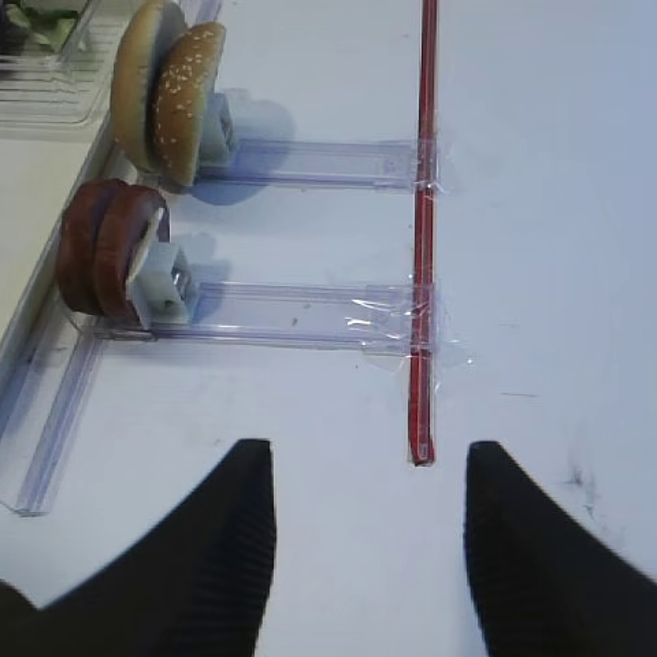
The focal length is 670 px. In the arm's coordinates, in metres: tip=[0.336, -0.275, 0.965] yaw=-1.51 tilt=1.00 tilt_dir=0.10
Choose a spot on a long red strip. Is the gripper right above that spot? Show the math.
Long red strip: pixel (422, 233)
Where the gripper would land: (390, 652)
Error right in the picture ≈ 0.021 m
Error up in the picture ≈ 0.212 m
Picture right, in the arm's axes = (cos(yaw), sin(yaw)) = (cos(-1.51), sin(-1.51)) = (0.061, -0.998)
Picture up, in the arm's axes = (-sin(yaw), cos(yaw)) = (0.998, 0.061)
Move = error right × picture right + error up × picture up = 0.021 × (0.061, -0.998) + 0.212 × (0.998, 0.061) = (0.213, -0.008) m
Goal = tip + move = (0.336, -0.275) + (0.213, -0.008) = (0.549, -0.283) m
Distance to move = √(0.213² + (-0.008)²) = 0.213 m
Lined up (within 0.02 m)? 0.213 ≥ 0.02, so no
